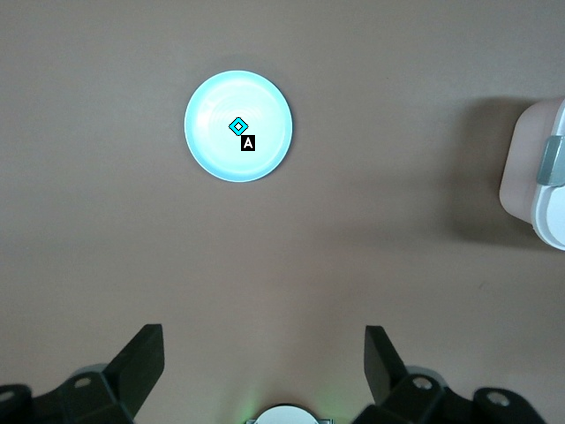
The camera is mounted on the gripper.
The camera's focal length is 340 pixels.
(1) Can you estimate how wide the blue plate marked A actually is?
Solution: About 0.186 meters, judging by the image.
